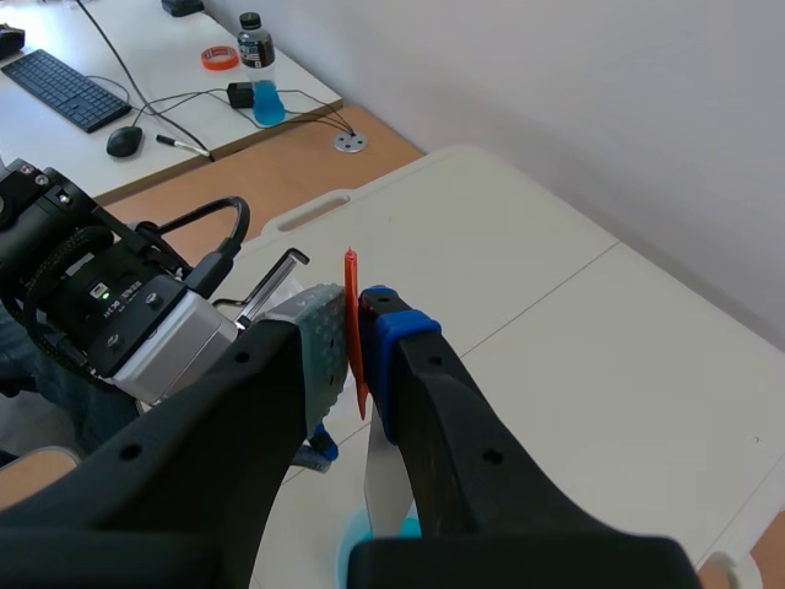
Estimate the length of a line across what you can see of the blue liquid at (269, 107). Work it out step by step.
True size ≈ 9.4 cm
Opposite edges: (269, 81), (269, 125)
Apparent size = 125 − 81 = 44 px
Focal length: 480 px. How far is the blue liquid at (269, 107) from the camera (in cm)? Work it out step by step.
Depth = focal length × true size ÷ apparent size = 480 × 9.4 ÷ 44 = 102.5 cm
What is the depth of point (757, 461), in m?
0.43
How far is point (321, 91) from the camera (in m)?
1.18
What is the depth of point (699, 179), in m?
0.61
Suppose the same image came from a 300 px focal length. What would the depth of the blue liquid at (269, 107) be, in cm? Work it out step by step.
Depth = focal length × true size ÷ apparent size = 300 × 9.4 ÷ 44 = 64.1 cm
